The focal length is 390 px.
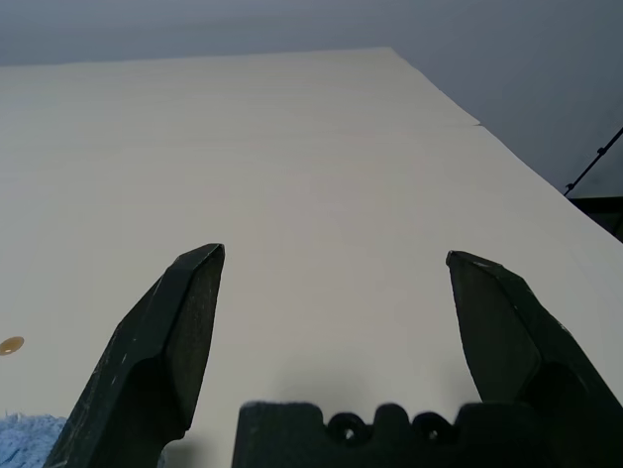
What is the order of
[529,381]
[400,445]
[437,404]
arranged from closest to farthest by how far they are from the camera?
[400,445] < [529,381] < [437,404]

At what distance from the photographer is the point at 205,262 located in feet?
0.336

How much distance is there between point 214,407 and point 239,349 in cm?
3.3

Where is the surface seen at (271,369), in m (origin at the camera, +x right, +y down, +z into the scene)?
(-0.020, 0.067, 0.192)

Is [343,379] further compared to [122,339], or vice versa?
[343,379]

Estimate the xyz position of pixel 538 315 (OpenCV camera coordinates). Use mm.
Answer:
(49, 18, 85)

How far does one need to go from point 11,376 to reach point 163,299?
172 millimetres

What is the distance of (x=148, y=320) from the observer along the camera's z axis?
0.079 meters

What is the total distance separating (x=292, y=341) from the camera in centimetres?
20.6

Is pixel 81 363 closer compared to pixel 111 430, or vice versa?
pixel 111 430

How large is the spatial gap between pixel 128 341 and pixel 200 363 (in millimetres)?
27

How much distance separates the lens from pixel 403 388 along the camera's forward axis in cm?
18.1

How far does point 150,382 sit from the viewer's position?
0.241ft

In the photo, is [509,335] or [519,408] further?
[509,335]

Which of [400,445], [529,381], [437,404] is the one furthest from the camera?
[437,404]

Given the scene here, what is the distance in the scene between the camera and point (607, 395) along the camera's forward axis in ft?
0.228

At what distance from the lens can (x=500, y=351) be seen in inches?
3.56

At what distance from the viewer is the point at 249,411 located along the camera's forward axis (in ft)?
0.202

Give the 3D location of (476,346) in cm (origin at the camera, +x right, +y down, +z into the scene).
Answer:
(4.3, 2.9, 10.2)

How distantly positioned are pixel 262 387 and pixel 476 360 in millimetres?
113

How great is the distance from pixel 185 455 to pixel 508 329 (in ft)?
0.461

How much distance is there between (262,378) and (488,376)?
0.120 m

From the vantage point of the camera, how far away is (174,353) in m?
0.079
